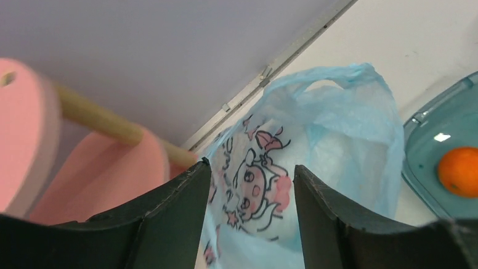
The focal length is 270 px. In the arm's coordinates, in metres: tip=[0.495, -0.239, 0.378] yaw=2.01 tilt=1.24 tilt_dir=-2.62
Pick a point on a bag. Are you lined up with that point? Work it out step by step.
Bag: pixel (329, 110)
Going straight down, the gripper lands at: (305, 215)
Gap right in the image: about 0.051 m
Gap up in the image: about 0.135 m
Image right, in the arm's axes = (cos(yaw), sin(yaw)) = (cos(2.01), sin(2.01)) = (-0.425, 0.905)
Image up, in the arm's axes = (-sin(yaw), cos(yaw)) = (-0.905, -0.425)
Move = gap right * image right + gap up * image up = 0.051 * (-0.425, 0.905) + 0.135 * (-0.905, -0.425) = (-0.144, -0.011) m
Target = tip + move = (0.495, -0.239) + (-0.144, -0.011) = (0.351, -0.250) m
Length of the move = sqrt((-0.144)^2 + (-0.011)^2) = 0.144 m
Lined up (within 0.02 m)? 0.144 >= 0.02, so no
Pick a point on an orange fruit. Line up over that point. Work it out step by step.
Orange fruit: pixel (469, 168)
Going straight down, the gripper lands at: (305, 215)
Gap right in the image: about 0.238 m
Gap up in the image: about 0.056 m
Image right, in the arm's axes = (cos(yaw), sin(yaw)) = (cos(2.01), sin(2.01)) = (-0.425, 0.905)
Image up, in the arm's axes = (-sin(yaw), cos(yaw)) = (-0.905, -0.425)
Move = gap right * image right + gap up * image up = 0.238 * (-0.425, 0.905) + 0.056 * (-0.905, -0.425) = (-0.152, 0.192) m
Target = tip + move = (0.495, -0.239) + (-0.152, 0.192) = (0.343, -0.047) m
Length of the move = sqrt((-0.152)^2 + 0.192^2) = 0.245 m
Already lined up (within 0.02 m)? 0.245 >= 0.02, so no
